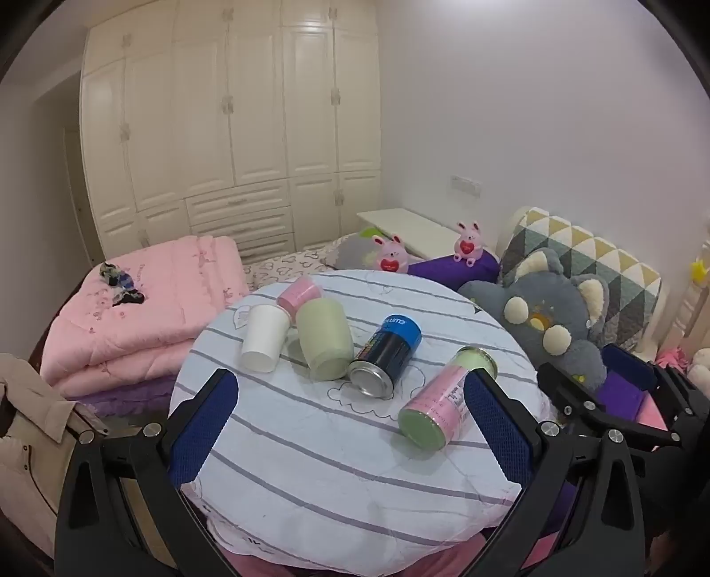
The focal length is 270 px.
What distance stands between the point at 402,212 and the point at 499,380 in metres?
1.707

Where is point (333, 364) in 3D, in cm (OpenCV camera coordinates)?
(-2.1, 9.5, 35.2)

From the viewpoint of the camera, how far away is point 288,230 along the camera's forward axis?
2073 mm

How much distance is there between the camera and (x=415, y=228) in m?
1.603

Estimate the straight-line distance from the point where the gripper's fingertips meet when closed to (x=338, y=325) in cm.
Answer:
25.0

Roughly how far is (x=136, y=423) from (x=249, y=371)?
0.996 m

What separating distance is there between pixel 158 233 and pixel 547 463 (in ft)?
7.196

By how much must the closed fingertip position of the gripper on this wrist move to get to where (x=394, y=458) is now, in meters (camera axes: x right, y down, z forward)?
(0.051, 0.149, 0.131)

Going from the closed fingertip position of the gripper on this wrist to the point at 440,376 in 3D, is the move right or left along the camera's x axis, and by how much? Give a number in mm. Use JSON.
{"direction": "right", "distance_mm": 107}

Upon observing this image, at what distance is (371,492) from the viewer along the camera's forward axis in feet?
0.741

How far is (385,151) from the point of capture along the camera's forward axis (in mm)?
1994

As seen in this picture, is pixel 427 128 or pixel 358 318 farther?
pixel 427 128

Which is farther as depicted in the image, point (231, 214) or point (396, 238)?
point (231, 214)

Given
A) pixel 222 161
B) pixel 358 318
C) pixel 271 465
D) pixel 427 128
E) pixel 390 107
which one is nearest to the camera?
pixel 271 465

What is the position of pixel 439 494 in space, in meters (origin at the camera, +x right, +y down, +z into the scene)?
(0.093, 0.208, 0.214)

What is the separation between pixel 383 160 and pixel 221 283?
1668mm

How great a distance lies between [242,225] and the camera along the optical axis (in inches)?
74.69

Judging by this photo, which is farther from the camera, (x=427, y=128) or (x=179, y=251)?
(x=427, y=128)

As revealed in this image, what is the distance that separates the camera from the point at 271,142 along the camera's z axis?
168.6 cm

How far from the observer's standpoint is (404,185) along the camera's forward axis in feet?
6.225

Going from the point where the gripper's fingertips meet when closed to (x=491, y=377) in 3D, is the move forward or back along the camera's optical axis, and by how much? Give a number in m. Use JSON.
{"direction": "back", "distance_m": 0.036}

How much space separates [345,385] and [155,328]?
70.9 centimetres

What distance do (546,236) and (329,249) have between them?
124.3cm

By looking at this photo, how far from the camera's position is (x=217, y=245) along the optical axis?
139.4 cm

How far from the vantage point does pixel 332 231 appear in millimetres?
2229

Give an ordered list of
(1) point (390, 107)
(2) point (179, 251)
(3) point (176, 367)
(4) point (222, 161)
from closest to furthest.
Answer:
(3) point (176, 367) < (2) point (179, 251) < (4) point (222, 161) < (1) point (390, 107)

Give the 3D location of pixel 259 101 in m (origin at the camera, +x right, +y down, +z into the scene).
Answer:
(-0.623, -1.325, 1.491)
